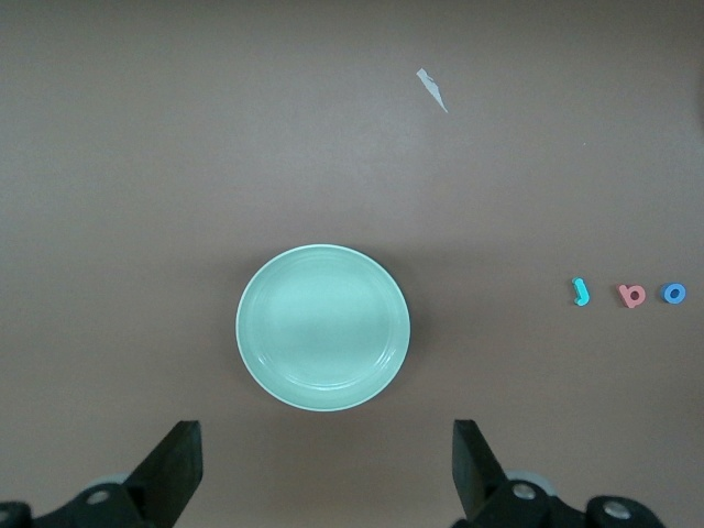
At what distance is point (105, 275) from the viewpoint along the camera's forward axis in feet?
1.641

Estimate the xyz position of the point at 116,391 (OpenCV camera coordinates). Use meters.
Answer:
(-0.297, 0.152, 0.525)

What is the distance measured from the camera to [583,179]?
18.91 inches

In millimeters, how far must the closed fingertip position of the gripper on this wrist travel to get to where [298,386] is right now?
359

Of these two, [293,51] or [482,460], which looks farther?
[293,51]

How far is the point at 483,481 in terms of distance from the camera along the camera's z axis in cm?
11.4

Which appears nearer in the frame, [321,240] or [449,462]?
[321,240]

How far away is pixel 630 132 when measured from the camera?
18.55 inches

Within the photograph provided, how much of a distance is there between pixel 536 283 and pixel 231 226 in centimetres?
36.2

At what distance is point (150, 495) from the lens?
115mm

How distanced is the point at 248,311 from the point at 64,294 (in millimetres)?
225

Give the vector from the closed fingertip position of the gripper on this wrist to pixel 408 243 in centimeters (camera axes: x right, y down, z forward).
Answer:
(7.2, -9.1, 33.0)

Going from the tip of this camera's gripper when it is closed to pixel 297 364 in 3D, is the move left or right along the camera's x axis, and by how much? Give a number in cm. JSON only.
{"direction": "left", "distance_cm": 5.9}

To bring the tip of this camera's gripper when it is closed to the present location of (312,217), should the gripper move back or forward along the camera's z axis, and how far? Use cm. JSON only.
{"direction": "forward", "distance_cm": 32.4}

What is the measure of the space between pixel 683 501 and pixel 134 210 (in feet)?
2.536

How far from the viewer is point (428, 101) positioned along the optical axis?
0.467 meters

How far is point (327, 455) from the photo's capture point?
53.9cm

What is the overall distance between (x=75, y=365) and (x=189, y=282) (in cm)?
18.2

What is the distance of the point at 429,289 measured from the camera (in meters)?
0.503

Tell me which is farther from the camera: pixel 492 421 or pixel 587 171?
pixel 492 421

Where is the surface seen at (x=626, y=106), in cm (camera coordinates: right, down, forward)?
(29.9, -18.0, 46.7)

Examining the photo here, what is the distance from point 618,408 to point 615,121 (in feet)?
1.134

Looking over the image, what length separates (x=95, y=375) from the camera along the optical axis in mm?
522

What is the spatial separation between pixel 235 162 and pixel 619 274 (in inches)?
18.27

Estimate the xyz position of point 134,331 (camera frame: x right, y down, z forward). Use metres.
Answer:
(-0.267, 0.076, 0.512)
